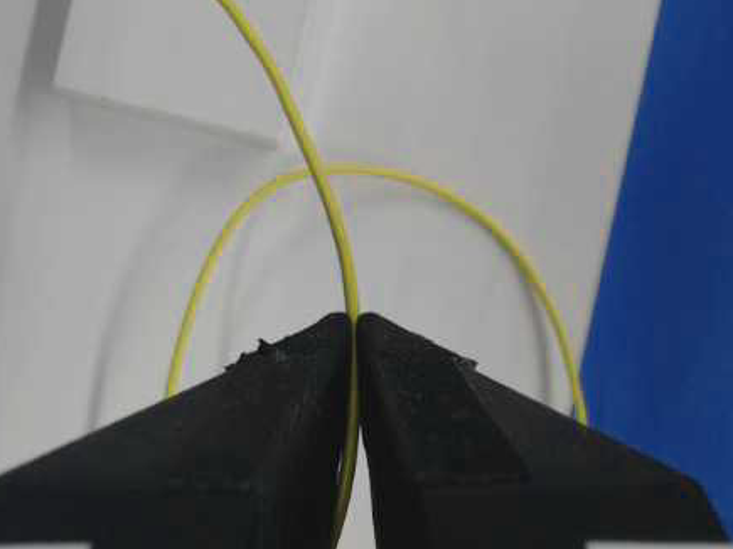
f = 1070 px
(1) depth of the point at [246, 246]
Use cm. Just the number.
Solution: 27.6
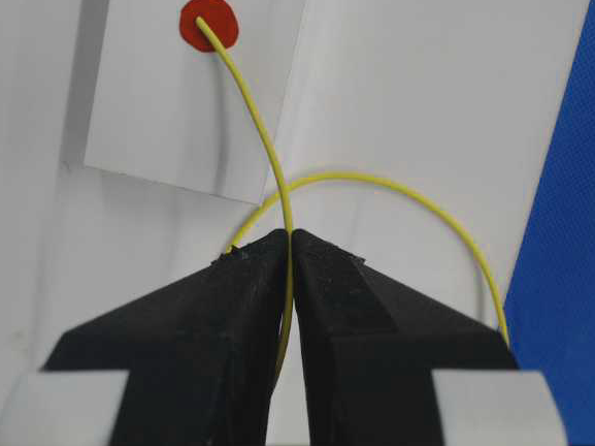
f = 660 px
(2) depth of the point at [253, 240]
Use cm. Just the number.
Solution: 21.7
